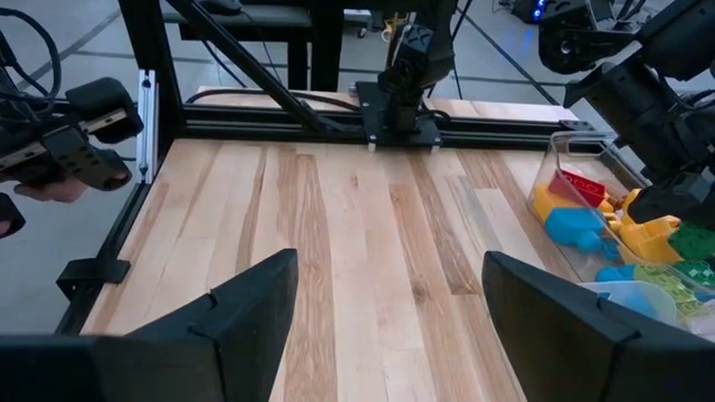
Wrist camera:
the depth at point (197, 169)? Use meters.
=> Depth: 0.515 m.
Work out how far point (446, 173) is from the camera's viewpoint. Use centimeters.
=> 57.2 cm or so.
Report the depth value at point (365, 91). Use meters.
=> 0.696 m from the camera.
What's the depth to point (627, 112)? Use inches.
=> About 14.0 in from the camera.
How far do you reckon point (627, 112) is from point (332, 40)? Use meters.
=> 0.725 m or so.
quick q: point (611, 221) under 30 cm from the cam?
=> No
